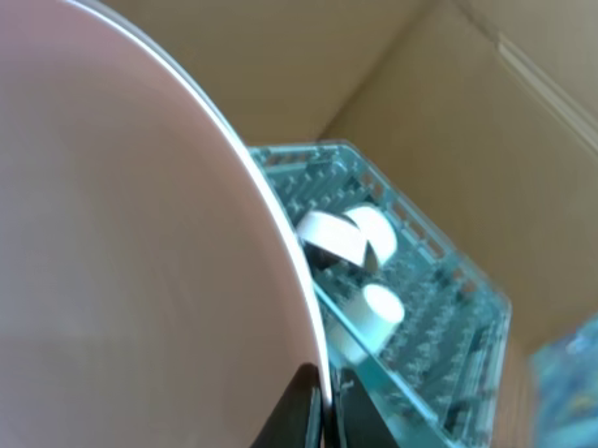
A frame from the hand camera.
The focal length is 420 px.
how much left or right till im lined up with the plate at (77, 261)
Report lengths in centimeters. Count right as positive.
-6.7
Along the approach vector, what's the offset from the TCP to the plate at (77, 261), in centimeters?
2.9
